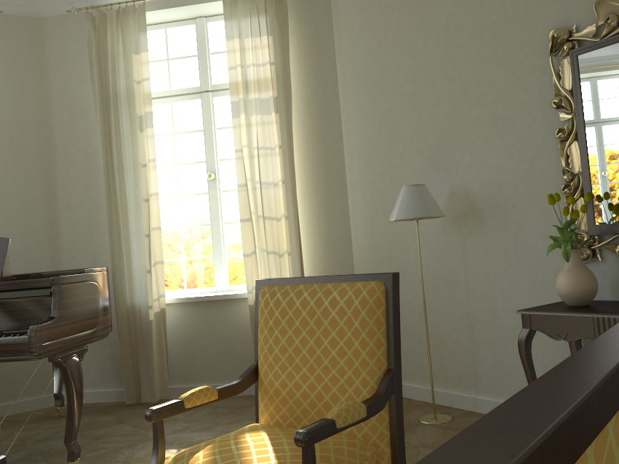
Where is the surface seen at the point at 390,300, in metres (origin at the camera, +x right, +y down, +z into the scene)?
(0.28, 0.24, 2.21)

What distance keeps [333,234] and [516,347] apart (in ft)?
6.12

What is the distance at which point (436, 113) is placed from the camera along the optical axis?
178 inches

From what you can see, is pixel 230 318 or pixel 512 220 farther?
pixel 230 318

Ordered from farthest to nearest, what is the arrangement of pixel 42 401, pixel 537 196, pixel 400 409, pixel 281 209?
pixel 42 401 > pixel 281 209 > pixel 537 196 > pixel 400 409

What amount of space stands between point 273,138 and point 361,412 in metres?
3.60

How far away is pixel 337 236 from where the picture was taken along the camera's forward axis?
212 inches

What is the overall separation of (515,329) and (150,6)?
13.5ft

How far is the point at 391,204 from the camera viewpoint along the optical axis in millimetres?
4943

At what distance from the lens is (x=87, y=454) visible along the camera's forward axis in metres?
4.20

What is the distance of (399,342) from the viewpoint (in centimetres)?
222

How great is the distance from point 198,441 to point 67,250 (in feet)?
8.01

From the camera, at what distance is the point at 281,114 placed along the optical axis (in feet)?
17.4

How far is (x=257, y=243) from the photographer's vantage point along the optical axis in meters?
5.43

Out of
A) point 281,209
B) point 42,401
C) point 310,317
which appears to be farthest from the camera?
point 42,401

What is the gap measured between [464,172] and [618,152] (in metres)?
1.11

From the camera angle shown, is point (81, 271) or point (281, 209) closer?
point (81, 271)

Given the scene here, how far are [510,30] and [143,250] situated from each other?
3.33 metres

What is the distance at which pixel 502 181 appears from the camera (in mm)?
4076

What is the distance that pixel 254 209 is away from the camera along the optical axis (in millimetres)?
5411

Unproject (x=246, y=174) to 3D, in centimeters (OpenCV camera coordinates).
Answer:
(-53, -48, 543)

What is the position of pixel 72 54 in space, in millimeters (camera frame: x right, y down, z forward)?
(-2139, -1599, 5823)

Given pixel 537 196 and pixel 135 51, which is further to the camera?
pixel 135 51
